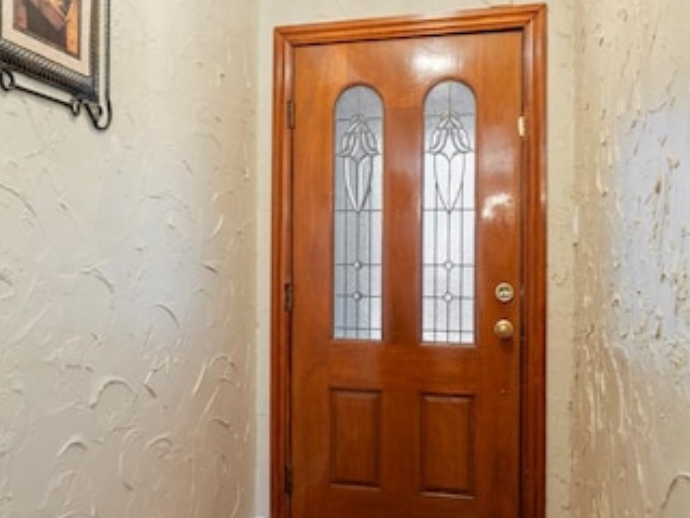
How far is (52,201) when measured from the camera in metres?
1.43

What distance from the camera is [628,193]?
4.31ft

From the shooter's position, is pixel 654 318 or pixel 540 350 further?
pixel 540 350

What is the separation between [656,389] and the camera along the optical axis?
1.03m

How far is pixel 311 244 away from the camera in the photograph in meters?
2.60

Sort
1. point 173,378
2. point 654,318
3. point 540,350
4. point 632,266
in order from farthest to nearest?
point 540,350, point 173,378, point 632,266, point 654,318

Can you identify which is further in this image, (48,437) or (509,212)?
(509,212)

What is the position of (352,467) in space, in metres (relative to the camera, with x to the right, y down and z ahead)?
(0.03, 0.84, 2.54)

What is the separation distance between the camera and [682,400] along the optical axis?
0.88 metres

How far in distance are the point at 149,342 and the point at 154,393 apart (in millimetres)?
153

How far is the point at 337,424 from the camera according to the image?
101 inches

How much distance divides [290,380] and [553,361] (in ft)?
3.41

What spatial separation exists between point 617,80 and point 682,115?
22.6 inches

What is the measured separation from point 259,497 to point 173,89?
163 centimetres

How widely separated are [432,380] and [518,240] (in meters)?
0.63

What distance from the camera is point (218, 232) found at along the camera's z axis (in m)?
2.28

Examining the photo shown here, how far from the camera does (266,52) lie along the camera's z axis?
2.68 m

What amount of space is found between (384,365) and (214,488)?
0.79 meters

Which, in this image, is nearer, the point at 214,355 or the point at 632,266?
the point at 632,266

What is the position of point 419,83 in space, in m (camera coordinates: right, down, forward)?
(0.29, -0.68, 2.53)

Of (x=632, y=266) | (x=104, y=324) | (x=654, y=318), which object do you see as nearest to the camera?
(x=654, y=318)

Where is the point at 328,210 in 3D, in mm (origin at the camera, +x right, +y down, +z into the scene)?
(-65, -191, 2589)

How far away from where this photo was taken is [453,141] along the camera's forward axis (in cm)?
250
